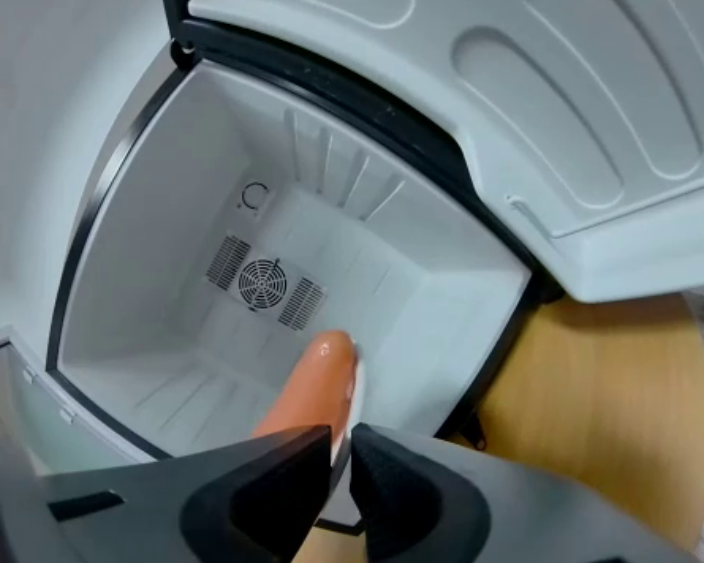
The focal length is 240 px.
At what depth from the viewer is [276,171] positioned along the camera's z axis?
14.75 inches

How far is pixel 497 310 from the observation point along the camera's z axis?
24.1cm

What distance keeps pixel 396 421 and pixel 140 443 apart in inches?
12.18

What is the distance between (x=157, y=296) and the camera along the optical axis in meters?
0.310

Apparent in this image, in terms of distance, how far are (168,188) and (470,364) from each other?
1.312 ft

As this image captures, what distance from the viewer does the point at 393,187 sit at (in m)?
0.240

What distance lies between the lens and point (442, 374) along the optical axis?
0.260 m

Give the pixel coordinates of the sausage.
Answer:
[307,380]

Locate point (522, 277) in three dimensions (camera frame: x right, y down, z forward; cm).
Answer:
(18.6, -0.8, 23.0)

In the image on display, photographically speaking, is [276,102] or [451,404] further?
[451,404]

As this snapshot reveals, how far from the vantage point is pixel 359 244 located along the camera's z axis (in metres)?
0.414

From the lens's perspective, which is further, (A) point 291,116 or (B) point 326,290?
(B) point 326,290

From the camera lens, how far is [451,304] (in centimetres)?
32.2

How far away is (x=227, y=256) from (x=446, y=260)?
0.353m

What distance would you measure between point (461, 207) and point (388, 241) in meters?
0.200

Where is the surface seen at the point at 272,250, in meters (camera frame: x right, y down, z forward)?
(-0.133, -0.054, 0.392)

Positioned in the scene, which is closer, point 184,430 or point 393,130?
point 393,130

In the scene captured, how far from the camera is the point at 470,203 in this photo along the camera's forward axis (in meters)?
0.204
